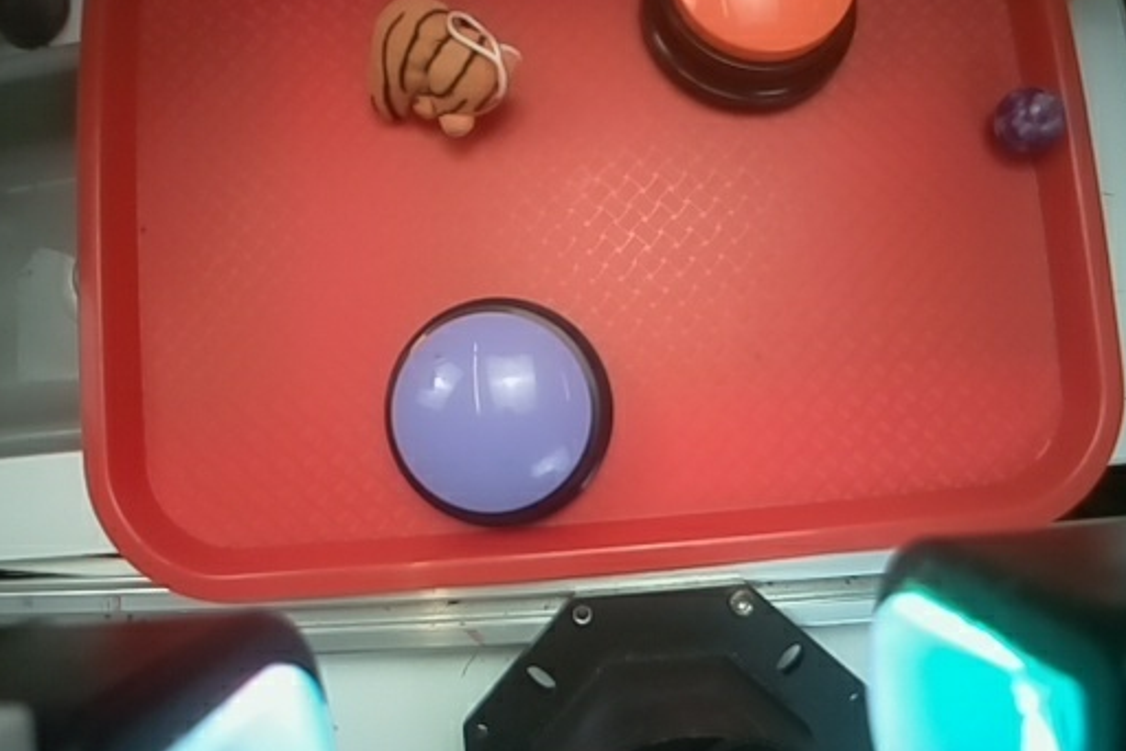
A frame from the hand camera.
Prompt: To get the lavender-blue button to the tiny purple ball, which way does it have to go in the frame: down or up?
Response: up

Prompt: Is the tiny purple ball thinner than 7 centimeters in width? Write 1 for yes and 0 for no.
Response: 1

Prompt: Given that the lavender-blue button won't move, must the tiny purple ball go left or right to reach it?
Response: left

